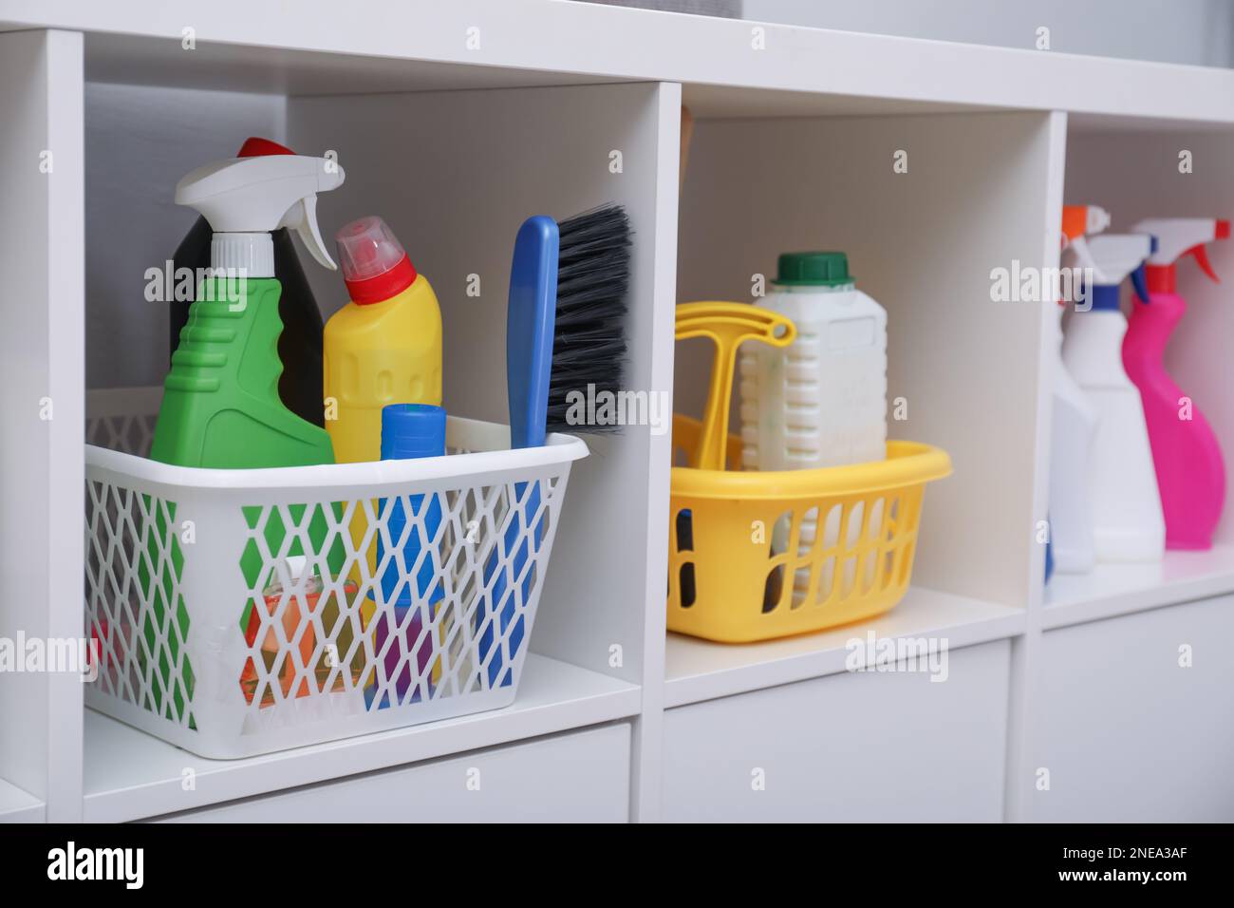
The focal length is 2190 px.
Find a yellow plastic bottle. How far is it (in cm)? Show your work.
Pixel: (378, 353)
Edge pixels: (366, 624), (385, 224)
Size in the image = √((385 - 366)² + (624 - 224)²) = 400 px
Actual size ≈ 21.2 cm
Depth = focal length × actual size / size in the image = 2190 × 21.2 / 400 = 116.1 cm
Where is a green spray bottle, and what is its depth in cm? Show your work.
Pixel: (243, 332)
Edge pixels: (243, 625), (254, 159)
Size in the image = √((254 - 243)² + (625 - 159)²) = 466 px
Actual size ≈ 23.6 cm
Depth = focal length × actual size / size in the image = 2190 × 23.6 / 466 = 110.9 cm
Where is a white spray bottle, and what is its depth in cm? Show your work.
Pixel: (1072, 425)
Edge pixels: (1069, 571), (1076, 205)
Size in the image = √((1076 - 1069)² + (571 - 205)²) = 366 px
Actual size ≈ 25.1 cm
Depth = focal length × actual size / size in the image = 2190 × 25.1 / 366 = 150.2 cm
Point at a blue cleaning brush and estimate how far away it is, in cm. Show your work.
Pixel: (554, 361)
Edge pixels: (492, 683), (588, 213)
Size in the image = √((588 - 492)² + (683 - 213)²) = 480 px
Actual size ≈ 25.3 cm
Depth = focal length × actual size / size in the image = 2190 × 25.3 / 480 = 115.4 cm
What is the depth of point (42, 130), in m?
0.971
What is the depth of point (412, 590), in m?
1.097
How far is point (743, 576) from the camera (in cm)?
127.3
